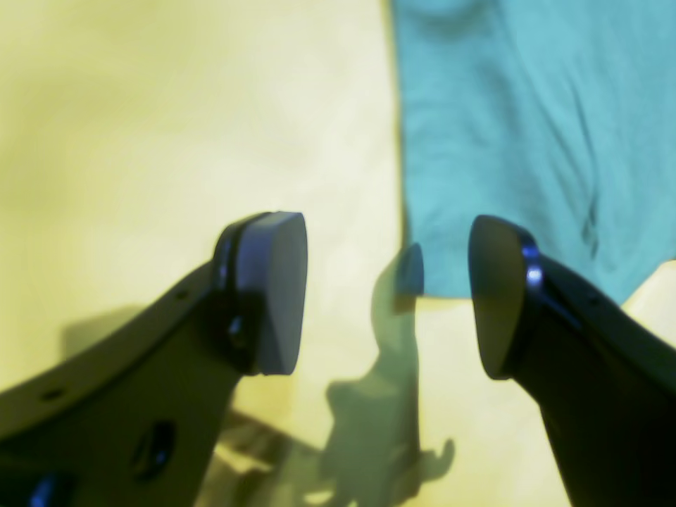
> I'd like the distance from the camera to the surface at (x=122, y=36). [metres]
0.107 meters
> Camera-to-surface at (x=544, y=111) range in metres?
0.162 meters
> Let me know the depth of the surface at (x=389, y=22). [metres]
0.137 meters
> Depth to the surface at (x=397, y=122), please. [metres]
0.140 meters
> Estimate the true distance between the surface at (x=603, y=94) and the surface at (x=122, y=36). [metres]
0.204 meters
